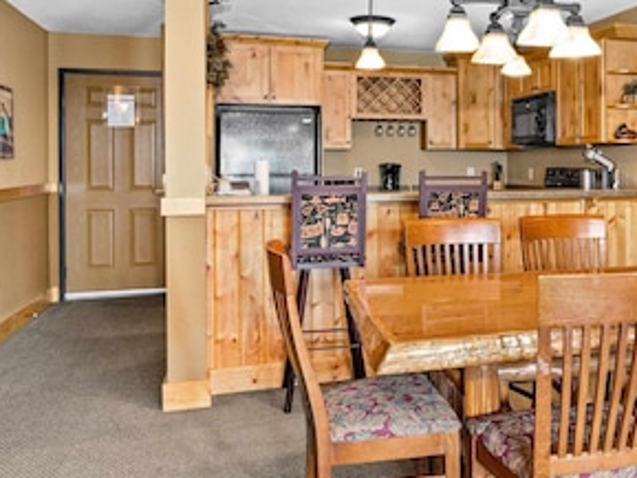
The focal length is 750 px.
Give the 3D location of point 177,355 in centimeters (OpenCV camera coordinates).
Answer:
(-64, 54, 387)

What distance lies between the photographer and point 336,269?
3941 millimetres

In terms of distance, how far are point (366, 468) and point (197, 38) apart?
6.95 feet

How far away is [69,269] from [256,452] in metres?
4.19

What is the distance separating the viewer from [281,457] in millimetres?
3137

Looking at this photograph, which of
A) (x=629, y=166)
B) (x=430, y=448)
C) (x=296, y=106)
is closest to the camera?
(x=430, y=448)

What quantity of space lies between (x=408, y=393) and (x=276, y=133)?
433 cm

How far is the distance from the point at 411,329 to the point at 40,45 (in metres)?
5.28

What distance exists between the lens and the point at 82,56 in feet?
21.9

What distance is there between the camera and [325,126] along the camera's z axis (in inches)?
262

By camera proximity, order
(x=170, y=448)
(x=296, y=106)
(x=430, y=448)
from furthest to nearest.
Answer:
(x=296, y=106)
(x=170, y=448)
(x=430, y=448)

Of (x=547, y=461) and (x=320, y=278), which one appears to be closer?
(x=547, y=461)

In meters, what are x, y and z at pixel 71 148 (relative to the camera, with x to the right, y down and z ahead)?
(-2.01, -0.78, 6.78)

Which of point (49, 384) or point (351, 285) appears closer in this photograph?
point (351, 285)

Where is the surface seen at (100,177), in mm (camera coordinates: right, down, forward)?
(-1799, -553, 6870)

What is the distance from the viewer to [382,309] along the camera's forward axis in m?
2.34

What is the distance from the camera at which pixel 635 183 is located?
5.10m

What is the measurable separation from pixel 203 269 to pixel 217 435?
799 millimetres

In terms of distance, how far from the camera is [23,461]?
333 cm

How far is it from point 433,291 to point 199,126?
5.49 feet

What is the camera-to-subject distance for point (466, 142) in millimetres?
6893

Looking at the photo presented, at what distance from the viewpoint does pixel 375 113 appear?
6.83 m

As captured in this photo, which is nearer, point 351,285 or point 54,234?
point 351,285
